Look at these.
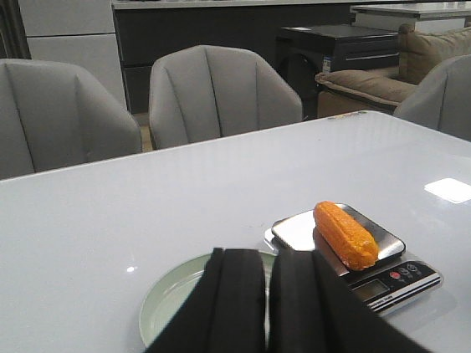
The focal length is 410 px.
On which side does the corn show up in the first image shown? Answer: Right.
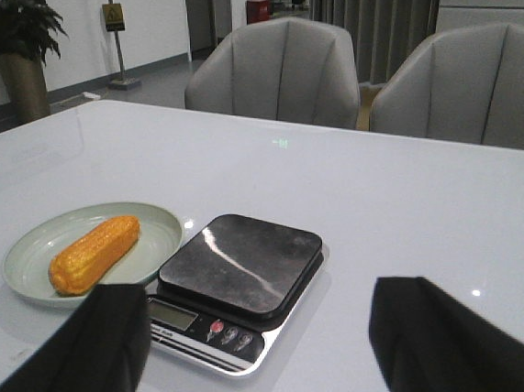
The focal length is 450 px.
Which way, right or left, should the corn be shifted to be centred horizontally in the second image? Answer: Right.
